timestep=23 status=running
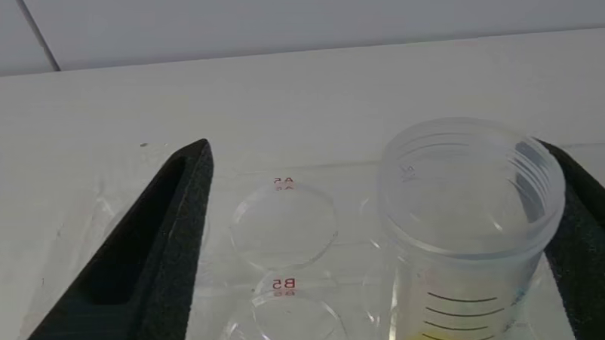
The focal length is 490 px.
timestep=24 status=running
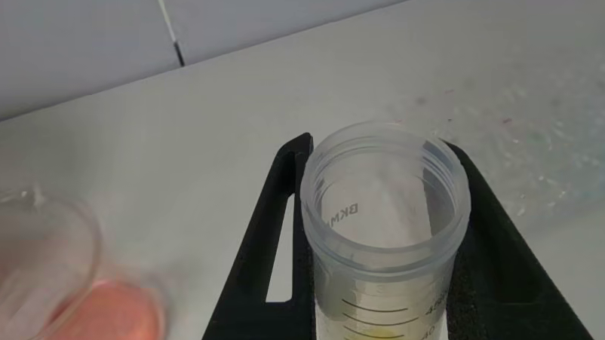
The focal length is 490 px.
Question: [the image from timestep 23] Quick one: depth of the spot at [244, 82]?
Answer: 0.309 m

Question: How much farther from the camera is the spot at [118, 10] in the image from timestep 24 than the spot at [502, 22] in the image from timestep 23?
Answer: 0.063 m

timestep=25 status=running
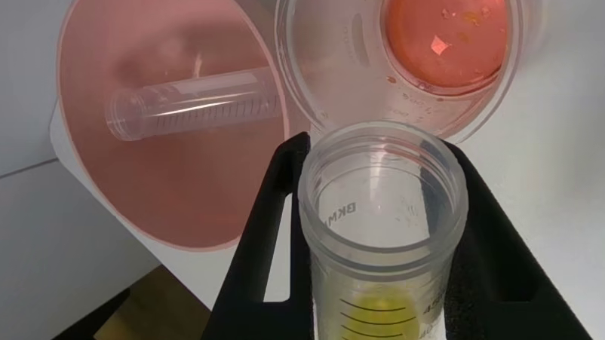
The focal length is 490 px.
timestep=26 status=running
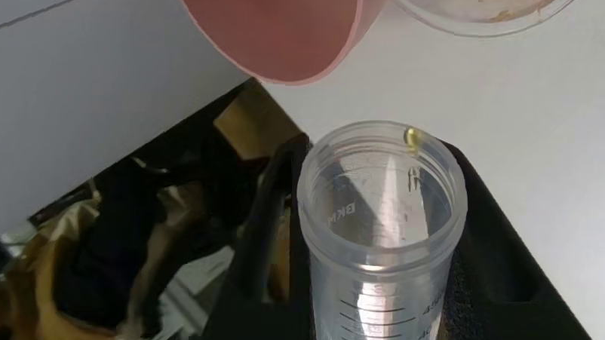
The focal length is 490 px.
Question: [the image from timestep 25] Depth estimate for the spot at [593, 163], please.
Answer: 0.231 m

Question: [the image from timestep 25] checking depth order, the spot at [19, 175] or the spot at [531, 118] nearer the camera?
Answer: the spot at [531, 118]

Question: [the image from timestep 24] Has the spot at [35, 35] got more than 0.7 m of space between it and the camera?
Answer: no

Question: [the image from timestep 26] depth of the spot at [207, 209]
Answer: 1.155 m

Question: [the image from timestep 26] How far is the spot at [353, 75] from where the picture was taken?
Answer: 0.348 m

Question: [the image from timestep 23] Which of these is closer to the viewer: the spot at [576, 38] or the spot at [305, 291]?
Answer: the spot at [305, 291]

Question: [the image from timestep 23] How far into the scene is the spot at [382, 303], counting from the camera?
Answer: 0.199 m

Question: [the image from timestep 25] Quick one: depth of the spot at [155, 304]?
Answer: 1.812 m

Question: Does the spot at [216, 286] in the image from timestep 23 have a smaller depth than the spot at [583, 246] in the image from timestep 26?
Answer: yes

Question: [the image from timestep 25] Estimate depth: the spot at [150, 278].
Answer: 1.761 m

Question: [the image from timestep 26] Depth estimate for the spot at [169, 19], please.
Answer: 0.534 m

